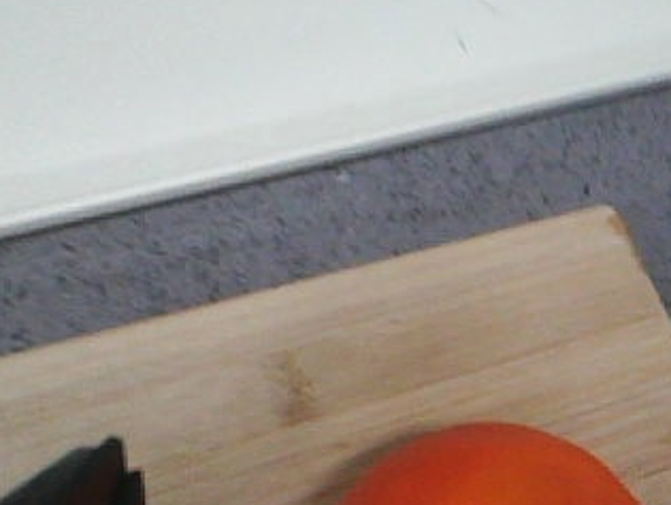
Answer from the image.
which one closer to camera, the spot at 113,405 or the spot at 482,75?
=> the spot at 113,405
Measure how far the spot at 307,256 and the spot at 442,403 are from each other. Measure in centimetres. Roughly is fine. Write numbers in words.
=> six centimetres
What depth does the camera see the spot at 307,256 at? Measure in centimetres. Roughly is fine. Write numbers in words.
=> twenty-eight centimetres
Let me know the depth of the spot at 442,403. Measure in centimetres. Roughly is fine. Write numbers in words.
=> twenty-five centimetres
Estimate the distance from the camera to the spot at 414,365. Measure in centimetres. Roughly is fine. Write numbers in words.
=> twenty-five centimetres
